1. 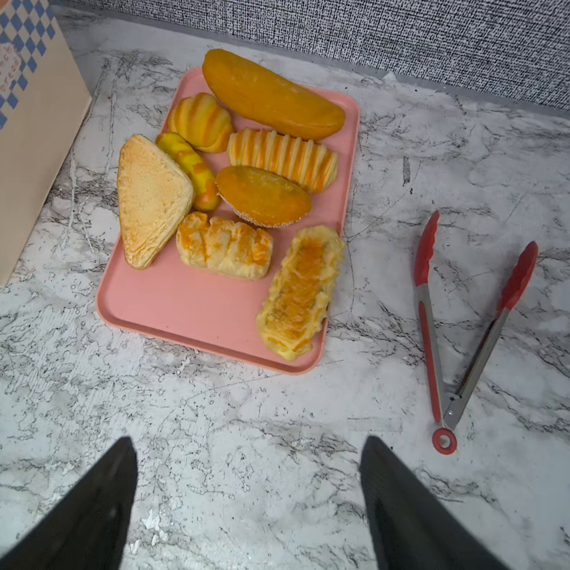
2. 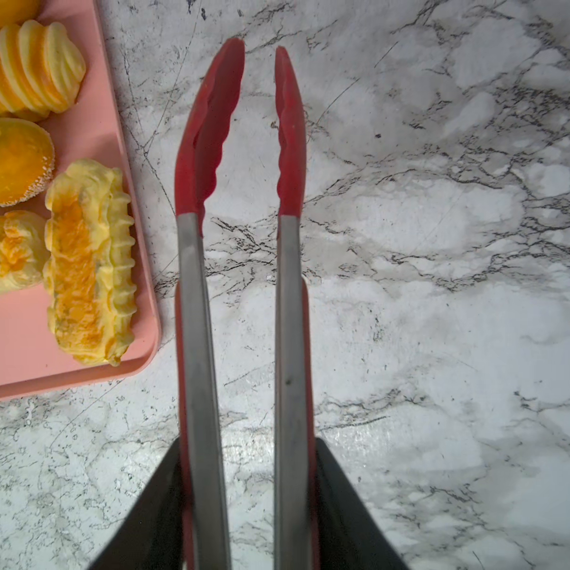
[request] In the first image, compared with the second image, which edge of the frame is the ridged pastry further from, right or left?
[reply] Left
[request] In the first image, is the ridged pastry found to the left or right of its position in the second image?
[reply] Right
